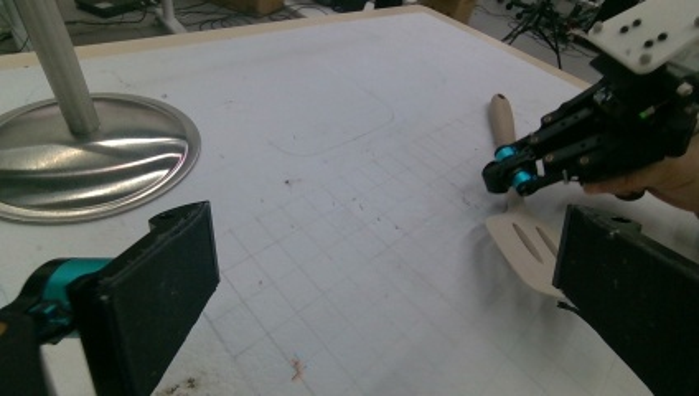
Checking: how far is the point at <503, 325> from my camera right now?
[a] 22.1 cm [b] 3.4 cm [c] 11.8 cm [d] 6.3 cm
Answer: [a] 22.1 cm
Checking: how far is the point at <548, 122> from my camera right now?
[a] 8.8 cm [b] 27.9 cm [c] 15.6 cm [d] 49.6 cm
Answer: [b] 27.9 cm
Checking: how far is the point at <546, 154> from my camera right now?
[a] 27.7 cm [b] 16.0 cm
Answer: [a] 27.7 cm
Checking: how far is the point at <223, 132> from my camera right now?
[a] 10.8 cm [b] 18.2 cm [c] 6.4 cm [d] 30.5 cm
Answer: [d] 30.5 cm
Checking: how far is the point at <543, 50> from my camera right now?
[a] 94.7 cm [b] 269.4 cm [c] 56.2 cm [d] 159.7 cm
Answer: [b] 269.4 cm
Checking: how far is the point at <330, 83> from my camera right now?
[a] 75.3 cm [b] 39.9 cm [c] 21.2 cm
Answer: [b] 39.9 cm
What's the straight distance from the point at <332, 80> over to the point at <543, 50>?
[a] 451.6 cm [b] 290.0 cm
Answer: [b] 290.0 cm
